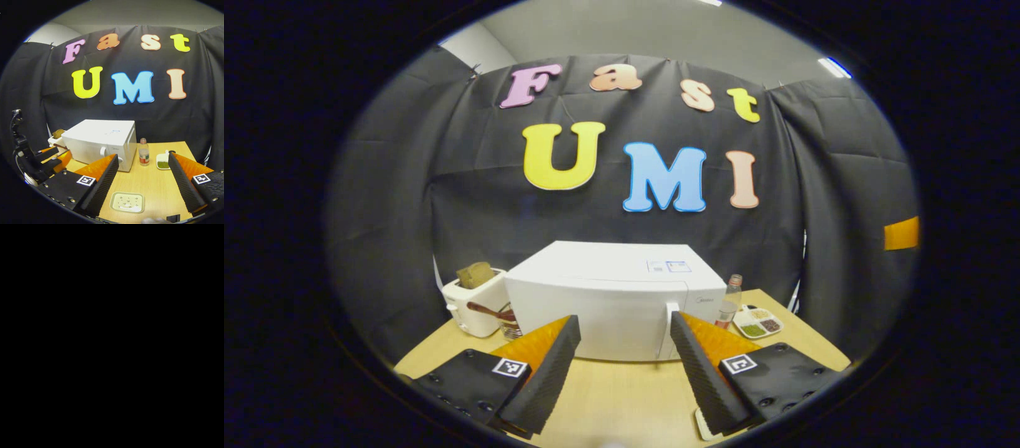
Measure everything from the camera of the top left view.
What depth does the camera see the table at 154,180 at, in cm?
36 centimetres
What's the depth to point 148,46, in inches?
26 inches
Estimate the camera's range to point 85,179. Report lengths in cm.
7 centimetres
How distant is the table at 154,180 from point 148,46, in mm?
1122 millimetres
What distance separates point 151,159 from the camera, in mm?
529 millimetres
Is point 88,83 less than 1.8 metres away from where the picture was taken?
yep
